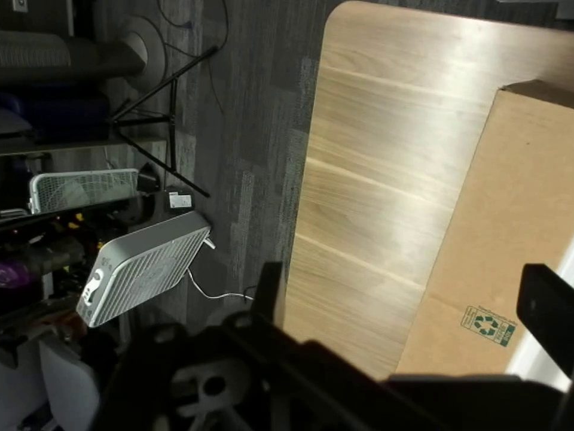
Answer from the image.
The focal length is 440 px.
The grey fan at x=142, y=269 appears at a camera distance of 2.0 metres.
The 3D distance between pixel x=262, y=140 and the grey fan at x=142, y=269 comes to 0.8 metres.
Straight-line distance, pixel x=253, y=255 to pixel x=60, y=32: 1.4 metres.
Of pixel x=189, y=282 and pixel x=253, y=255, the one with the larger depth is pixel x=189, y=282.
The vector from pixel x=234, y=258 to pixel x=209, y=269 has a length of 0.2 metres.
